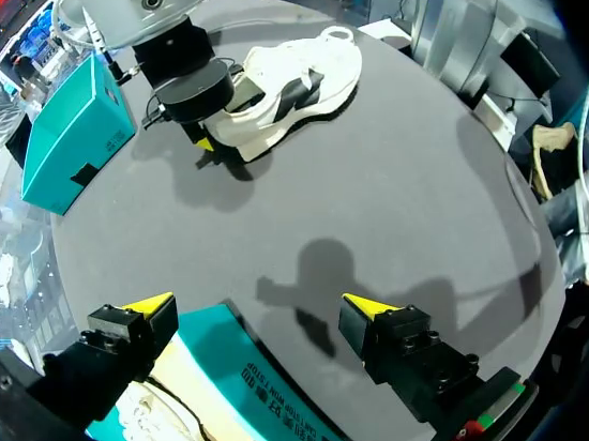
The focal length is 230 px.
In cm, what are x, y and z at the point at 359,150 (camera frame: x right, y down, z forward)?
(10.3, -10.8, 33.2)

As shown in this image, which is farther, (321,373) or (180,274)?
(180,274)

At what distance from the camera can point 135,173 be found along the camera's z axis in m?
0.348

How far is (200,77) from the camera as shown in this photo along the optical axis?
15.3 centimetres

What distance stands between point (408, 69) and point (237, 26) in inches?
18.65

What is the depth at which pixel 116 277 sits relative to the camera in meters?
0.300

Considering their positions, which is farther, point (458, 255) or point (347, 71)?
point (347, 71)

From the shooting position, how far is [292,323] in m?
0.277

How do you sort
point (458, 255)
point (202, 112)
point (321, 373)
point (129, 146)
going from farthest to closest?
point (129, 146) > point (458, 255) > point (321, 373) > point (202, 112)

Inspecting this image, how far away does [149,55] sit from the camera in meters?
0.124

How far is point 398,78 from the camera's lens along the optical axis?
0.370m

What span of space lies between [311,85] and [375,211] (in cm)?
20.3

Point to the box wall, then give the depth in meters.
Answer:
(256, 379), 0.199 meters

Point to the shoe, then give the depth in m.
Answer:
(298,73), 0.279 m

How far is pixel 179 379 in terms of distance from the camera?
0.817 ft

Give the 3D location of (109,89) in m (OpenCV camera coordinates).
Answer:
(-0.429, -0.317, 0.334)

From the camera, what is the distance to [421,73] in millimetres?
376

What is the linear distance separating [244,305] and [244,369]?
10.0 cm

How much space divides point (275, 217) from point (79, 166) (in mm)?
433
